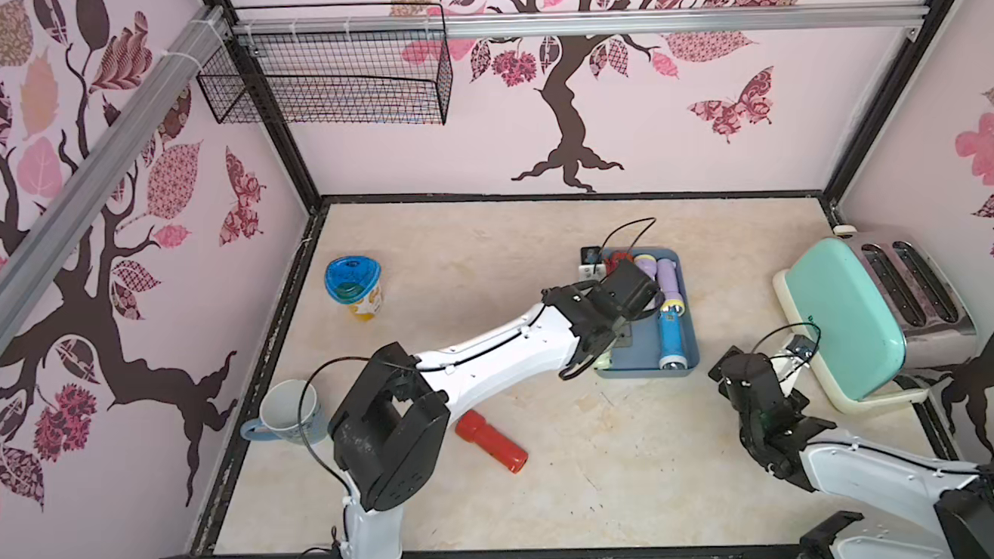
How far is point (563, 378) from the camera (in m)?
0.72
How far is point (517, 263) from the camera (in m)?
1.12
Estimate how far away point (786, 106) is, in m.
1.14
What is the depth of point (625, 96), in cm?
110.6
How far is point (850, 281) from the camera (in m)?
0.86
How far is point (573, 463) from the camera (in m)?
0.87
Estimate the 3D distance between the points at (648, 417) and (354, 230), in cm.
72.6
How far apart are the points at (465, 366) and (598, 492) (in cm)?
44.3
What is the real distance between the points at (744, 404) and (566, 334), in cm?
28.7
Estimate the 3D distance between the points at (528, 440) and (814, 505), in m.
0.44
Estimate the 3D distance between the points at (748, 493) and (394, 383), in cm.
60.0
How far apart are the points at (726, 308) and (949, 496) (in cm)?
60.2
